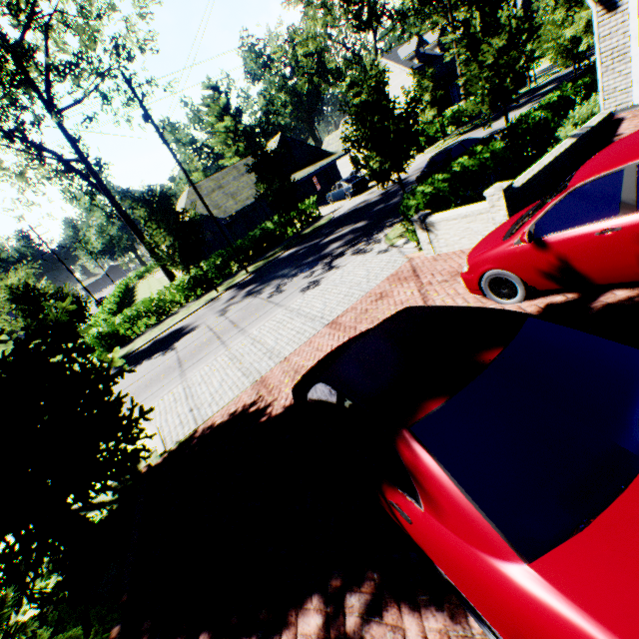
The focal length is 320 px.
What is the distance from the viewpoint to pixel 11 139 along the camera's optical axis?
21.3m

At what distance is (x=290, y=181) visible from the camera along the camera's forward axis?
21141mm

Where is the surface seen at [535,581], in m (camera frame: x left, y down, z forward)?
(-0.92, 1.12, 1.36)

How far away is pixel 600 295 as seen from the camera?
14.0 ft

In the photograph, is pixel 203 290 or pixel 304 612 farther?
pixel 203 290

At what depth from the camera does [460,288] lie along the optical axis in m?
6.96

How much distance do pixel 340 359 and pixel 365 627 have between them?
219 cm

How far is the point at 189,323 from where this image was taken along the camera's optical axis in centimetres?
1794

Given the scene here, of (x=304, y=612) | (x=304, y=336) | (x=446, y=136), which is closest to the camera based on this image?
(x=304, y=612)

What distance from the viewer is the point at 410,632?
94.3 inches

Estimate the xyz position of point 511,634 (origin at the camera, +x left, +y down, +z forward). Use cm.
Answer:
(-91, 150, 152)

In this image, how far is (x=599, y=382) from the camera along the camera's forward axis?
181 cm

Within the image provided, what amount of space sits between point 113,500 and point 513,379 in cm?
880

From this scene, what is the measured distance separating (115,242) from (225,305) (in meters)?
75.4

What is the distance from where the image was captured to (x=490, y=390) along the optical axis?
196 cm

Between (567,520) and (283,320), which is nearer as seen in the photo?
(567,520)

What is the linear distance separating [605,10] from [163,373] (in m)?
17.6

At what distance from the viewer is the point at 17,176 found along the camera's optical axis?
76.4 feet

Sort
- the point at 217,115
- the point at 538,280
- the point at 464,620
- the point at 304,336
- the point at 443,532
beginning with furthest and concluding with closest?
the point at 217,115
the point at 304,336
the point at 538,280
the point at 464,620
the point at 443,532

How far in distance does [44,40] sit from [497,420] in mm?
26955

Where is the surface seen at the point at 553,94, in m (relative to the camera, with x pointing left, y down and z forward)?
(-10.51, -10.10, 14.34)

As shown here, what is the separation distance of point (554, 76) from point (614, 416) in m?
44.7

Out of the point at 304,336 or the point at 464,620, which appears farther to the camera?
the point at 304,336
